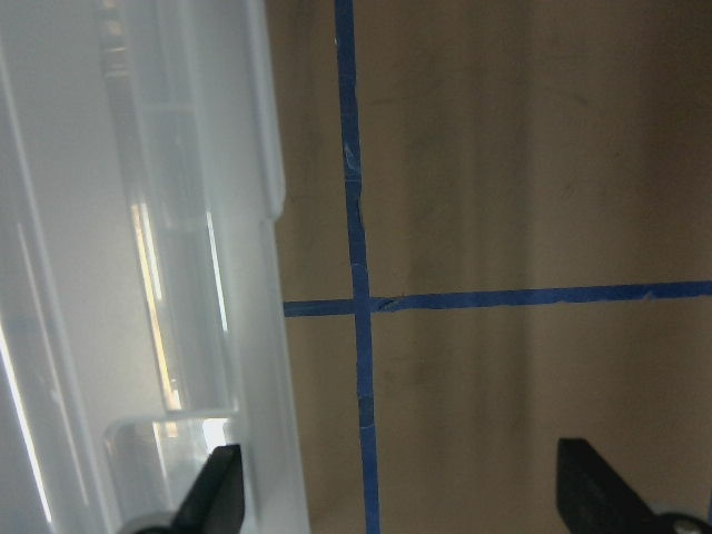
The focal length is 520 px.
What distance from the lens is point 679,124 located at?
292 mm

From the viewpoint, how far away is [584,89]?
0.944 ft

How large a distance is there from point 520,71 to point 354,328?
17.7cm

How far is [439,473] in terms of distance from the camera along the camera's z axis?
350 mm

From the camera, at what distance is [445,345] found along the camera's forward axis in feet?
1.072

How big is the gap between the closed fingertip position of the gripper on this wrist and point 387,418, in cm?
18.5

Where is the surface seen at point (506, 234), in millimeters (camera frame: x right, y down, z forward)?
(88, -20, 309)

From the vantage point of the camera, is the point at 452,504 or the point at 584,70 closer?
the point at 584,70

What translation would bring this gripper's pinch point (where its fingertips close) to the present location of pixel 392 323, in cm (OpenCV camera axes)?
(0.9, -2.3, 16.3)

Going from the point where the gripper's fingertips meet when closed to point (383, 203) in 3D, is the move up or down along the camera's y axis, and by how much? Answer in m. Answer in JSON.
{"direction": "up", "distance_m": 0.095}

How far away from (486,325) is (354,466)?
5.16 inches

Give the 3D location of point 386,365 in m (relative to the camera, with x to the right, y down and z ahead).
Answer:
(0.018, 0.063, 0.330)

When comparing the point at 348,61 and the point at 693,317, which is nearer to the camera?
the point at 348,61

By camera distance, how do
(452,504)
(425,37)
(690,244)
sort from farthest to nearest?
1. (452,504)
2. (690,244)
3. (425,37)

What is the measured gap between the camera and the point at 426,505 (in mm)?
357

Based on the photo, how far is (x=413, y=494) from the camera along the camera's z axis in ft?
1.164

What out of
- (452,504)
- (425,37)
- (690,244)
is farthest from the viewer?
(452,504)

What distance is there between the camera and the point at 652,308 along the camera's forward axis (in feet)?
1.048

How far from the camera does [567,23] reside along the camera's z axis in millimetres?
279

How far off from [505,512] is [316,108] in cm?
29.6

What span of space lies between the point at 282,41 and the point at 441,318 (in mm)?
185

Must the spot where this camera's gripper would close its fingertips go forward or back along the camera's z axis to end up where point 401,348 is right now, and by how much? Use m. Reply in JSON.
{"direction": "forward", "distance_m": 0.167}

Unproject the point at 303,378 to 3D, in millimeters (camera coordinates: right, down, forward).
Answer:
(-35, 72, 333)

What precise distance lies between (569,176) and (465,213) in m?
0.063

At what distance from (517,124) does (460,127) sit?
0.107 feet

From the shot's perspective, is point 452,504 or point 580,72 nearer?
point 580,72

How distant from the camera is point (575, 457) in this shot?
0.133 m
